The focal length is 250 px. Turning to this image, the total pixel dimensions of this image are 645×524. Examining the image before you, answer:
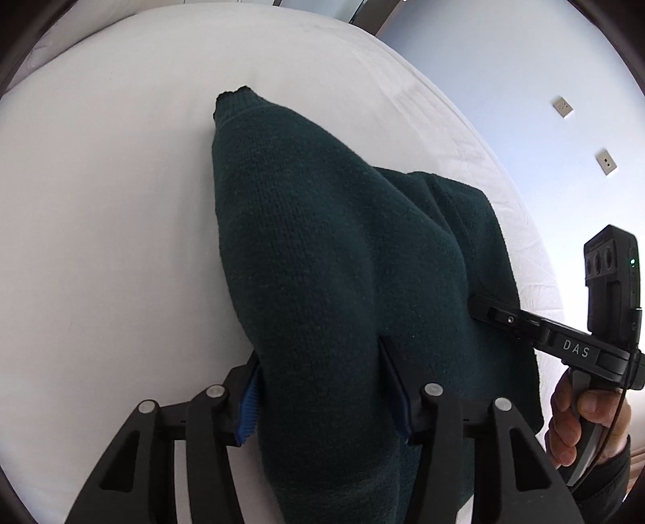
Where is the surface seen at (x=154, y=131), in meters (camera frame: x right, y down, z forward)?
(-0.131, -0.116, 0.134)

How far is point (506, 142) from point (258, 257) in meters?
1.350

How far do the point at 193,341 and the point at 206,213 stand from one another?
0.242 feet

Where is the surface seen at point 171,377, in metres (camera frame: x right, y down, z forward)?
(-0.072, 0.047, 0.095)

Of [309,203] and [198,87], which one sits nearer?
[309,203]

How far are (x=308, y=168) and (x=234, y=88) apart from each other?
0.598 ft

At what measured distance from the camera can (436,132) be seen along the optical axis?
0.951 feet

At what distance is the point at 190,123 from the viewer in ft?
0.486

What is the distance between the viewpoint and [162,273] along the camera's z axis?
110 mm

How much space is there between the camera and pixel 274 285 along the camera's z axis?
8.3 cm

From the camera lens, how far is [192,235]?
0.123m

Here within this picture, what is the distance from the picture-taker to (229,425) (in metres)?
0.061

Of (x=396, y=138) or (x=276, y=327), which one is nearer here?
(x=276, y=327)

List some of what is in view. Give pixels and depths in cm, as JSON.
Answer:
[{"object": "dark green sweater", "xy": [323, 250], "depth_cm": 8.8}]

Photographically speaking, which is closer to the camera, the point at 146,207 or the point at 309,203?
the point at 309,203

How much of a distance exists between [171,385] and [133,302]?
1.82 inches

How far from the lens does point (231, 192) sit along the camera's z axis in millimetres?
97

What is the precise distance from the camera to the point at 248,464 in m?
0.093
